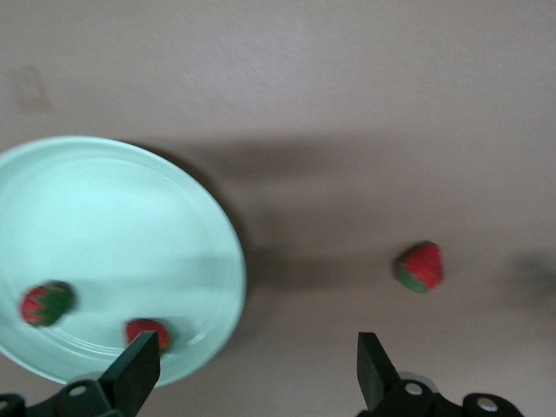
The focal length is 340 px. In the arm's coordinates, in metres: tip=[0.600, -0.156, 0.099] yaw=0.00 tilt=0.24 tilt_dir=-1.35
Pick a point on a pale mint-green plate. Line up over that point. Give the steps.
Pale mint-green plate: at (114, 226)
Spot straight below the gripper: (259, 250)
Gap right in the picture ≈ -0.105 m
Gap up in the picture ≈ 0.026 m
Picture right, in the arm's axes = (cos(yaw), sin(yaw)) = (cos(0.00), sin(0.00)) = (1.000, 0.000)
Picture up, in the arm's axes = (-sin(yaw), cos(yaw)) = (0.000, 1.000)
Move = gap right · picture right + gap up · picture up = -0.105 · (1.000, 0.000) + 0.026 · (0.000, 1.000) = (-0.105, 0.026) m
Target = tip + move = (0.600, -0.156) + (-0.105, 0.026) = (0.495, -0.130) m
Length of the move = √((-0.105)² + 0.026²) = 0.108 m
Already lined up (within 0.02 m)? 0.108 ≥ 0.02, so no
